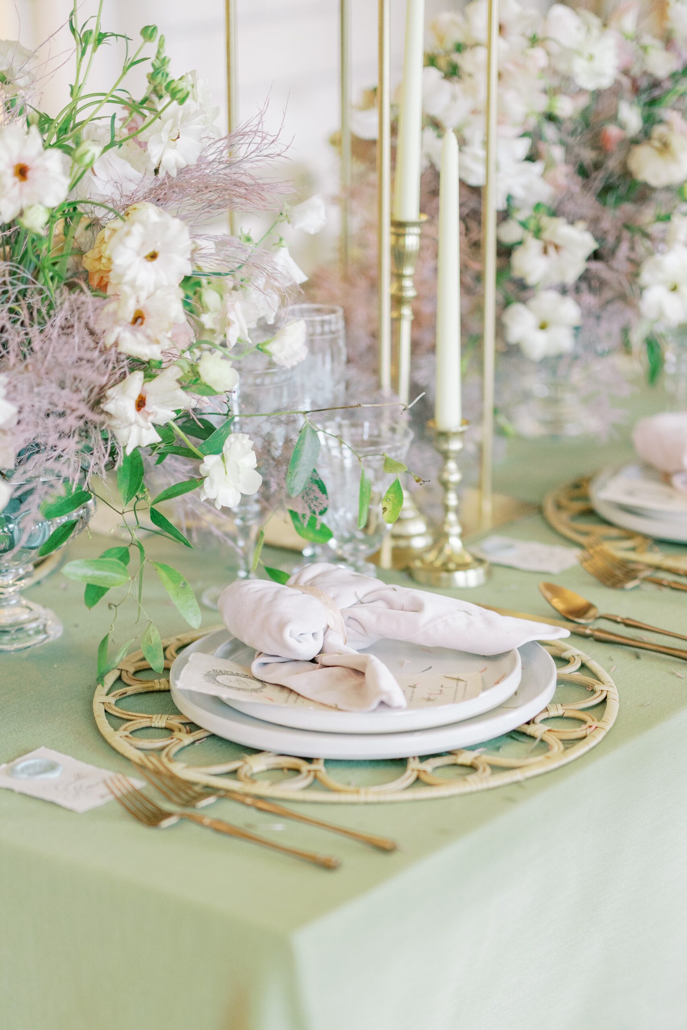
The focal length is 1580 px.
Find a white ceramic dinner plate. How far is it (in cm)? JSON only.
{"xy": [368, 742], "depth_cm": 99.8}
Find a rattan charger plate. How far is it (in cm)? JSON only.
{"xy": [356, 779], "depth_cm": 99.9}
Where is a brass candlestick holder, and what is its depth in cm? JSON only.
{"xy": [400, 369], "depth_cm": 149.7}
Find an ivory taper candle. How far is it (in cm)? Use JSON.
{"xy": [449, 291], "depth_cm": 131.9}
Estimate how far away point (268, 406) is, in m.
1.335
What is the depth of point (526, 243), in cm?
164.4
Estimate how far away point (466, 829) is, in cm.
93.4
